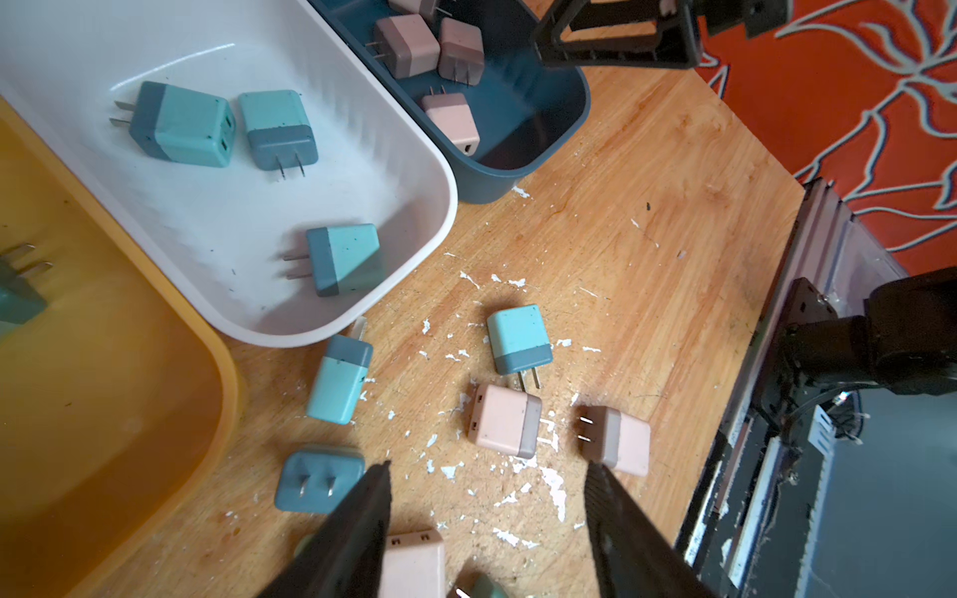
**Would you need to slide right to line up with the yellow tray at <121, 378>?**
nope

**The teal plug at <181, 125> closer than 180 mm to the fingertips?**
nope

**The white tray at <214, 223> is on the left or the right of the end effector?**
left

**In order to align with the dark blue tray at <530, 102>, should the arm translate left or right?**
right

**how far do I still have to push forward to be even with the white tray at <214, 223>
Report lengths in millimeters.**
163 mm

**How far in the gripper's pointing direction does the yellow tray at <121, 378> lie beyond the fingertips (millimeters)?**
88 mm

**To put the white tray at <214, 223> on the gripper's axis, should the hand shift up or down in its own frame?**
up

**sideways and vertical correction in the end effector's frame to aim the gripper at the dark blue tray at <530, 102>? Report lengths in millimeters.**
49 mm right, 92 mm up

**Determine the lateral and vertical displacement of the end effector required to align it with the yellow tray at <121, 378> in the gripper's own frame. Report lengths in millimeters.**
209 mm left, 43 mm down

